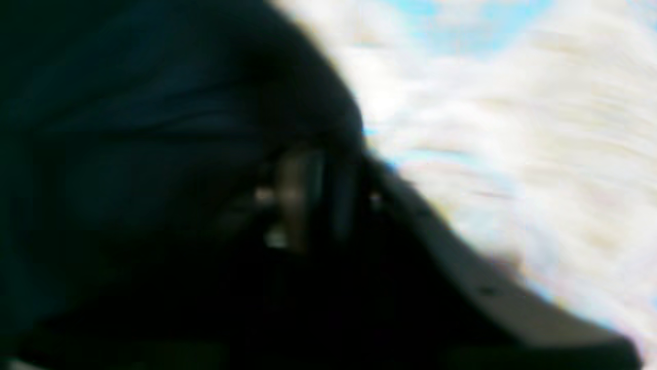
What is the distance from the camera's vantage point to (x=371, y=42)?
12.1 cm

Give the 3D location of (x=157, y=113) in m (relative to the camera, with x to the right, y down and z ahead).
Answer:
(-0.076, -0.032, 0.123)

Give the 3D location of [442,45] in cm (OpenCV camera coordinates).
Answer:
(4.8, -5.9, 11.9)

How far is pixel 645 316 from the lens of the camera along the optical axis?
0.114m

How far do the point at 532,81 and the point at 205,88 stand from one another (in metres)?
0.138

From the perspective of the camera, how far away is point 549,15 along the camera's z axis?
0.115m

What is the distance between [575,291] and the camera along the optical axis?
117 mm

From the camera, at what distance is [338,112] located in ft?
0.367

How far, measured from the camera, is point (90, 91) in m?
0.125

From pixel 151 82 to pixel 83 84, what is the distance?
0.032 metres

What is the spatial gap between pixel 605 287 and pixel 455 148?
8.5 centimetres

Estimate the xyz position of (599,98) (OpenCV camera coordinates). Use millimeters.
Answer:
(112, -36, 114)

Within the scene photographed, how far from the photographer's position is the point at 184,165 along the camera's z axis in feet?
0.410

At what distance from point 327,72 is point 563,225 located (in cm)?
11.7

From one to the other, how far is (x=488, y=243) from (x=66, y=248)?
0.193 metres

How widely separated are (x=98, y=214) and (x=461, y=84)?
17.3 centimetres

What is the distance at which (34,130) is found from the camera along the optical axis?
0.418ft

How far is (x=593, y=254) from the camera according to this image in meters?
0.116
